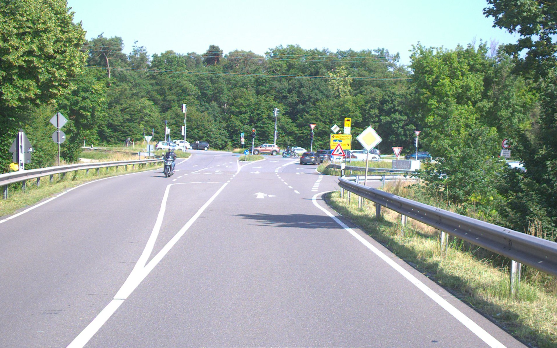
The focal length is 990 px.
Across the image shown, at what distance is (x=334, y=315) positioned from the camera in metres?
9.56

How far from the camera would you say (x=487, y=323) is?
9.12 meters

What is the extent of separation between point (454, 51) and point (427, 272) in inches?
2247

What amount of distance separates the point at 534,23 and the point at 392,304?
7962 millimetres

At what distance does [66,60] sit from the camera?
40346 mm

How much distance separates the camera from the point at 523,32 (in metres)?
18.3

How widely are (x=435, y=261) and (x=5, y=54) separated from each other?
28.1 meters

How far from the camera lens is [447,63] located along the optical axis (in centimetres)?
6770

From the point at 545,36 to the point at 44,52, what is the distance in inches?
1048

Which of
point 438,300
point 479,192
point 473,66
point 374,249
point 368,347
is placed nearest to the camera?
point 368,347

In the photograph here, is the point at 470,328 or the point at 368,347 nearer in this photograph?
the point at 368,347

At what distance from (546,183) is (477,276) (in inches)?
208

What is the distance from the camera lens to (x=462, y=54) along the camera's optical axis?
222 ft

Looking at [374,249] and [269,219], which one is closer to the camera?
[374,249]

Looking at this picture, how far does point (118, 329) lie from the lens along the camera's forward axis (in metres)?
8.56

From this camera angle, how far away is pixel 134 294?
10.7m

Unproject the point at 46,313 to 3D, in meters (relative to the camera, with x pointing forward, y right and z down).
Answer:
(9.41, -2.18, 1.34)

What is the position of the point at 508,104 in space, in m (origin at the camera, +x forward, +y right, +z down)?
(67.41, 15.72, -4.44)

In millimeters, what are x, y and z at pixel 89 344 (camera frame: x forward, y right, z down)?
(7923, -1489, 1380)

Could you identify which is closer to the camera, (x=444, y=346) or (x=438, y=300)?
(x=444, y=346)

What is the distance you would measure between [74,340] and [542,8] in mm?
10931

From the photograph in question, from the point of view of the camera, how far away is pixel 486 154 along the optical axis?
124 feet

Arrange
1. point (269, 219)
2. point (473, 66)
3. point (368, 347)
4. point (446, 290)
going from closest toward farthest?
point (368, 347)
point (446, 290)
point (269, 219)
point (473, 66)
